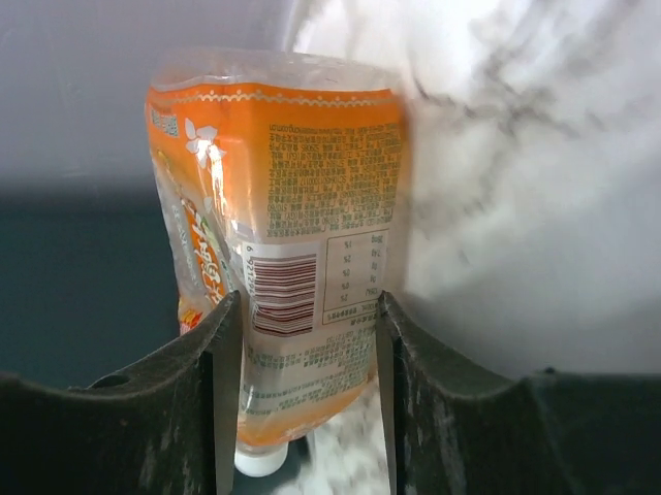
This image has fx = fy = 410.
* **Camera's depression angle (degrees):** 27
